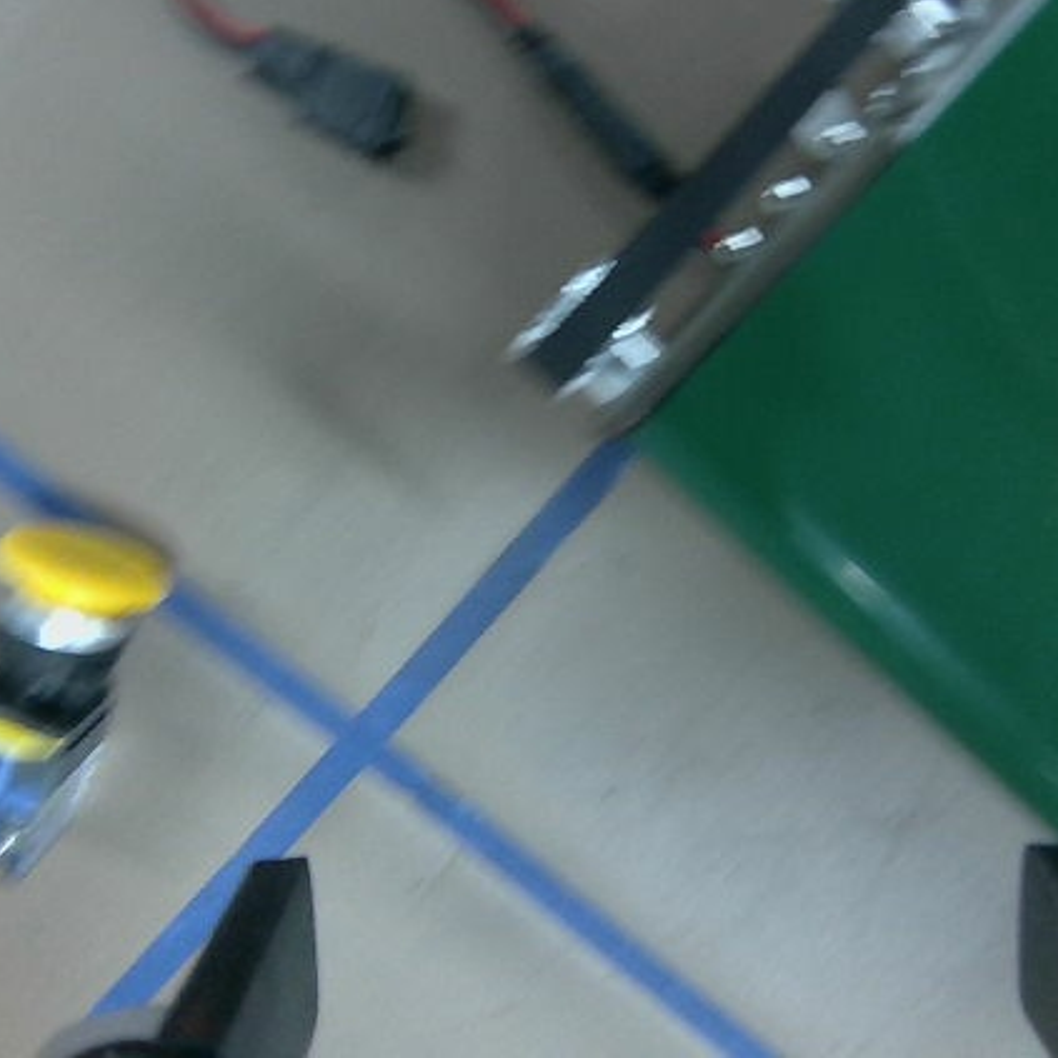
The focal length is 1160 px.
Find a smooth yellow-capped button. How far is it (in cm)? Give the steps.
Pixel: (96, 571)
Endpoints: (73, 609), (88, 525)
Size in the image = √((88 − 73)² + (609 − 525)²) = 85 px
Actual size ≈ 2.1 cm
Distance = focal length × actual size / size in the image = 1160 × 2.1 / 85 = 28.7 cm
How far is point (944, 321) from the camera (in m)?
0.242
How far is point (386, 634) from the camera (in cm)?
28.9
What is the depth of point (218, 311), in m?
0.277
